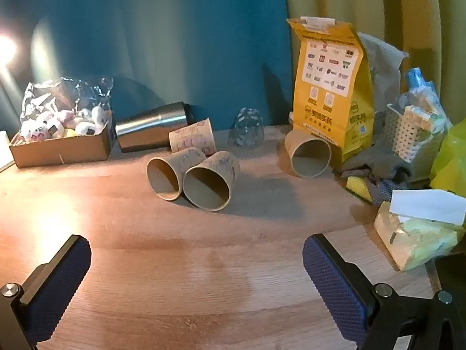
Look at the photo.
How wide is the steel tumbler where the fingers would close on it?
The physical width of the steel tumbler comes out to 0.079 m.
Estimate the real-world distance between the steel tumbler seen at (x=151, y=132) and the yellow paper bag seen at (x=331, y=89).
The distance separating the steel tumbler and the yellow paper bag is roughly 0.356 m.
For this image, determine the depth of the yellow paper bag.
From the viewpoint of this photo, the yellow paper bag is 0.378 m away.
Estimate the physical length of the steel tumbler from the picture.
Along its longest axis, the steel tumbler measures 0.156 m.
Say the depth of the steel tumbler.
The range from the camera to the steel tumbler is 0.518 m.
